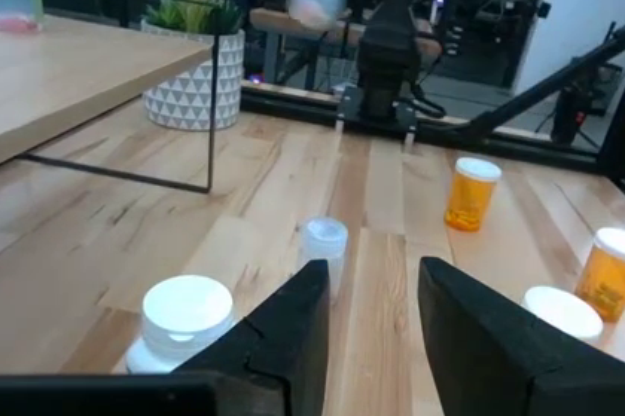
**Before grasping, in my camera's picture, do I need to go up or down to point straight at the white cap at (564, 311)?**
down

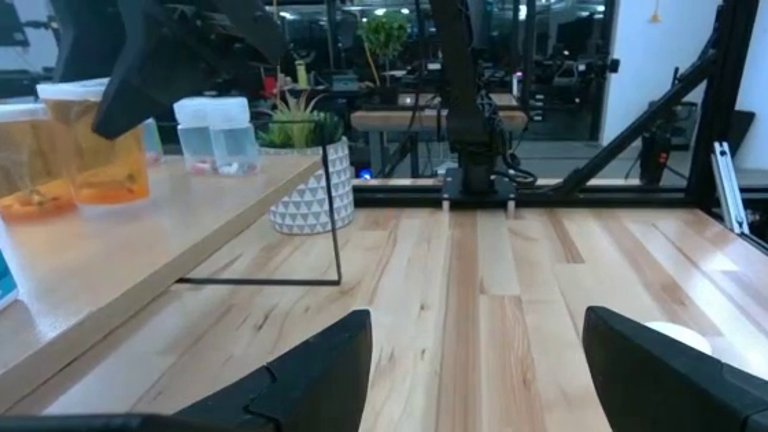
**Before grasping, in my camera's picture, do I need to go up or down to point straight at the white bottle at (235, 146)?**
up

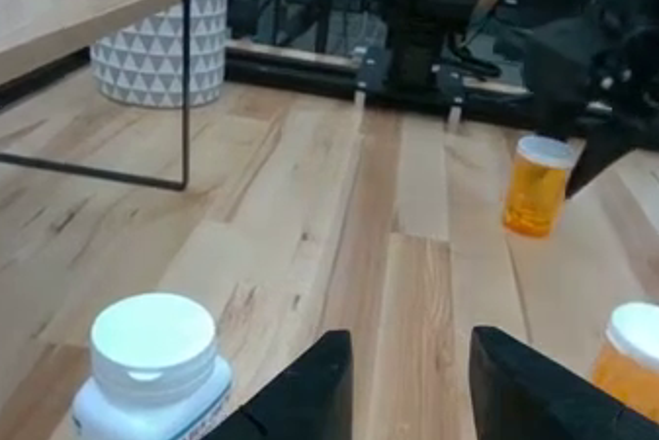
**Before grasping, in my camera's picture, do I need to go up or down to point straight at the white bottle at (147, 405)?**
down

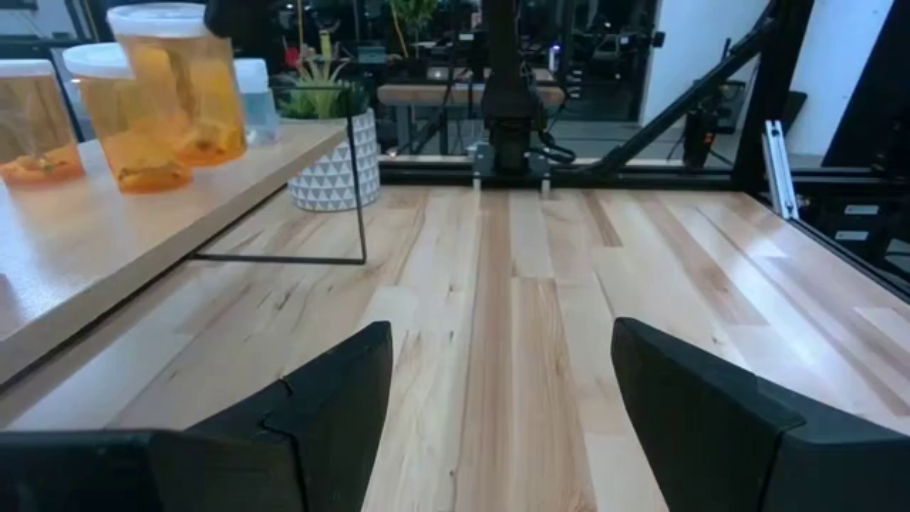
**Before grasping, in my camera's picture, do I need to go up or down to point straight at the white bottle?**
up

